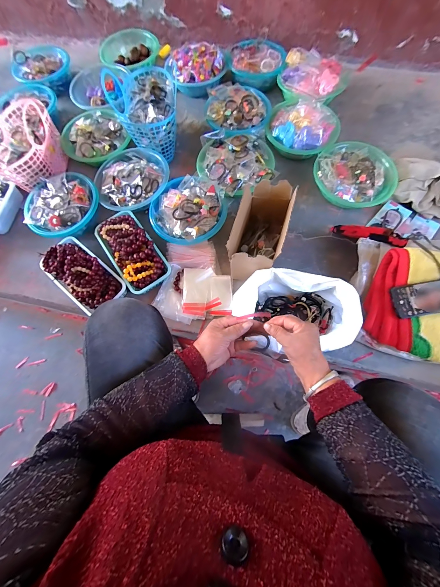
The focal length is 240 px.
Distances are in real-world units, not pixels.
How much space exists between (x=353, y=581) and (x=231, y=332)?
288mm

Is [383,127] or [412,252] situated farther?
[383,127]

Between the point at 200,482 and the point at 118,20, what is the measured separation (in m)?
1.63

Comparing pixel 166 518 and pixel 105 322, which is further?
pixel 105 322

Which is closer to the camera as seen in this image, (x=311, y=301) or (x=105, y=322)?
(x=105, y=322)

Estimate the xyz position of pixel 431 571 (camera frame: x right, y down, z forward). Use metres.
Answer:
(0.192, 0.253, 0.216)

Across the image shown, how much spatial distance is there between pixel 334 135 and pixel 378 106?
31.9 centimetres

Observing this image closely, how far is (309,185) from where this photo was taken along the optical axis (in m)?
0.79

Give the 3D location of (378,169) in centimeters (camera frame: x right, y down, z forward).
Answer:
(49.2, -38.4, 73.3)

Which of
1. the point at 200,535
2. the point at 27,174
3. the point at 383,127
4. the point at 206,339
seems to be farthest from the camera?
the point at 383,127

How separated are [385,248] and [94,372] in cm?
75.2

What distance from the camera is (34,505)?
0.700 ft

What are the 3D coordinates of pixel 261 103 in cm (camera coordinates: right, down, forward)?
(14.1, -64.3, 80.0)

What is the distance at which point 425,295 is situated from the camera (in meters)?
0.58

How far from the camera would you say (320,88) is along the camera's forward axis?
79.8cm

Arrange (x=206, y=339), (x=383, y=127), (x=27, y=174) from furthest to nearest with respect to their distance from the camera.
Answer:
(x=383, y=127)
(x=27, y=174)
(x=206, y=339)

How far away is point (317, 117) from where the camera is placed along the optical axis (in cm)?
77.5

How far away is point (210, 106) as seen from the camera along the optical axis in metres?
0.82

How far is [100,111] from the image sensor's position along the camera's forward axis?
833 mm

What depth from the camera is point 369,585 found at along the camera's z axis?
0.649 feet

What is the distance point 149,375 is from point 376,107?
1215mm

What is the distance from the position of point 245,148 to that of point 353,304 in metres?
0.56

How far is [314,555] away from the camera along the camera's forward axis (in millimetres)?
196
